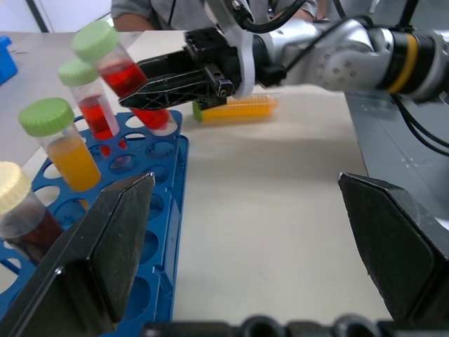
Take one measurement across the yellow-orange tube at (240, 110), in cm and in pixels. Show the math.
Actual size ≈ 10.9 cm
Edges: (194, 114), (276, 107)
Size in pixels = sqrt((276 - 194)^2 + (114 - 107)^2) = 82 px
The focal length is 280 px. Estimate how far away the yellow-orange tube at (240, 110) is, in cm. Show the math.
Depth = focal length * actual size / size in pixels = 280 * 10.9 / 82 = 37.2 cm
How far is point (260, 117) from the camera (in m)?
0.368
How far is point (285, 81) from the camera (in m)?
0.287
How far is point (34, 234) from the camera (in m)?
0.167
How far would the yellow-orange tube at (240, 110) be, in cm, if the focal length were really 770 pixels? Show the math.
Depth = focal length * actual size / size in pixels = 770 * 10.9 / 82 = 102.4 cm
